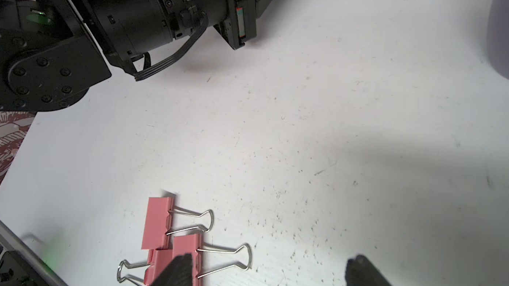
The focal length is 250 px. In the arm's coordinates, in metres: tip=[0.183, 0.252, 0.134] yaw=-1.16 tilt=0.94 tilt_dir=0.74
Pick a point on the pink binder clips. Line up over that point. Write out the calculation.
Pink binder clips: pixel (158, 229)
Spot straight below the gripper: (330, 253)
Error right in the picture ≈ -0.182 m
Error up in the picture ≈ 0.017 m
Picture right, in the arm's axes = (cos(yaw), sin(yaw)) = (cos(-1.16), sin(-1.16)) = (0.399, -0.917)
Picture up, in the arm's axes = (-sin(yaw), cos(yaw)) = (0.917, 0.399)
Move = error right · picture right + error up · picture up = -0.182 · (0.399, -0.917) + 0.017 · (0.917, 0.399) = (-0.057, 0.174) m
Target = tip + move = (0.183, 0.252) + (-0.057, 0.174) = (0.126, 0.426) m
Length of the move = √((-0.057)² + 0.174²) = 0.183 m
Lined up before the move (within 0.02 m)? 0.183 ≥ 0.02, so no
